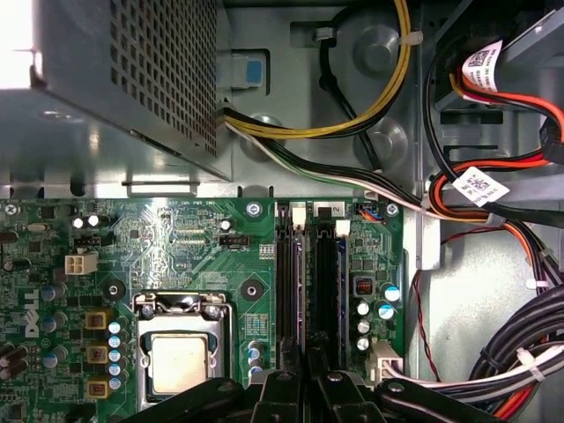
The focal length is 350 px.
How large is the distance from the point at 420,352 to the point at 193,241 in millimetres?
138

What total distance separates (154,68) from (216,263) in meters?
0.119

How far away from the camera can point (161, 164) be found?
0.392ft

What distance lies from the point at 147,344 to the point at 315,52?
18.3cm

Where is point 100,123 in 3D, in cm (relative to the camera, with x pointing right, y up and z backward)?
(-3.3, 1.7, -6.4)

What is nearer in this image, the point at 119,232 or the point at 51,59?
the point at 51,59

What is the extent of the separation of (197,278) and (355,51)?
0.152m

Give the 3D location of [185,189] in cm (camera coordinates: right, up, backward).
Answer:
(-5.3, 1.4, -19.1)

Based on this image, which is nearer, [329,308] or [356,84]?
[329,308]

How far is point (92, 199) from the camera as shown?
0.188 meters

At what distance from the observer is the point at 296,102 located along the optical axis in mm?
195

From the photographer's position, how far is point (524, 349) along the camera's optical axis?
132 mm

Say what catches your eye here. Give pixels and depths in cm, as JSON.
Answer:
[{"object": "CPU", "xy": [181, 361], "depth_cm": 18.2}]

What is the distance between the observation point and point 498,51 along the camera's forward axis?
12.0 cm

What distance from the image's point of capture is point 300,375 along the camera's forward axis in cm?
11.3

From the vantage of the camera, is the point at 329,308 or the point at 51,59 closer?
the point at 51,59

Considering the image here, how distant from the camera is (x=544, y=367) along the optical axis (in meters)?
0.126

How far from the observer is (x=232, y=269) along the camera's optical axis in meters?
0.186
